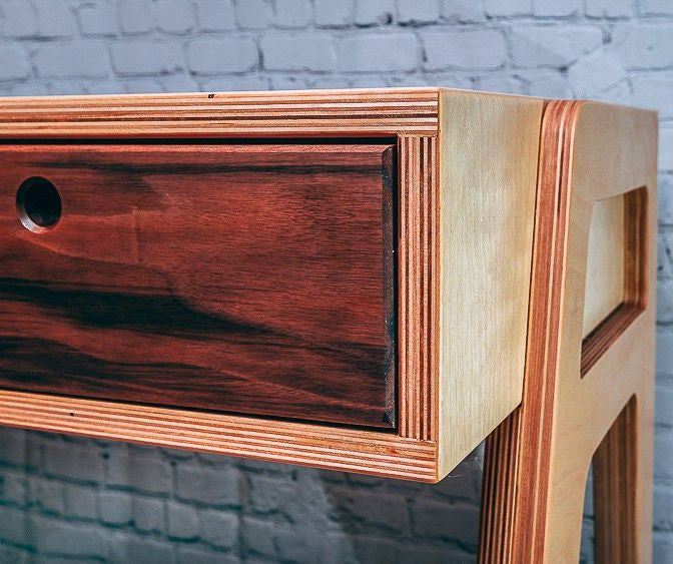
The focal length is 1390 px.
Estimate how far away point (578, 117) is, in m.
0.670
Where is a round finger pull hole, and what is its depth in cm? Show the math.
Position in the image: (38, 204)
Edge pixels: (33, 176), (42, 230)
Apparent size = sqrt((42 - 33)**2 + (230 - 176)**2) = 55 px
True size ~ 2.7 cm
Depth = focal length * true size / apparent size = 1390 * 2.7 / 55 = 68.2 cm
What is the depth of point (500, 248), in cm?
65.1
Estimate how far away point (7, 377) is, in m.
0.696
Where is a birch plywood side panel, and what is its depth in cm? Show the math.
Position in the image: (484, 261)
Edge pixels: (448, 472), (493, 96)
Apparent size = sqrt((493 - 448)**2 + (472 - 96)**2) = 379 px
True size ~ 17.4 cm
Depth = focal length * true size / apparent size = 1390 * 17.4 / 379 = 63.8 cm
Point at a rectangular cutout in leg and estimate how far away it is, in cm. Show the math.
Position in the image: (613, 271)
Edge pixels: (583, 376), (627, 193)
Apparent size = sqrt((627 - 583)**2 + (376 - 193)**2) = 188 px
True size ~ 11.3 cm
Depth = focal length * true size / apparent size = 1390 * 11.3 / 188 = 83.5 cm
